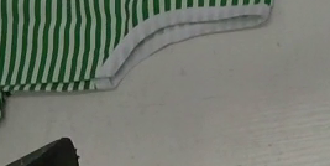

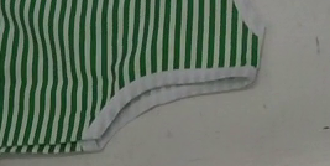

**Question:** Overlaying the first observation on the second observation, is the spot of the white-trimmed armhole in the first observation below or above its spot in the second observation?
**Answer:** above

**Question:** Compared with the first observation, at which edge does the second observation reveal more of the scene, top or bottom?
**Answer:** top

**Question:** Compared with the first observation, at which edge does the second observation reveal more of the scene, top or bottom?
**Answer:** top

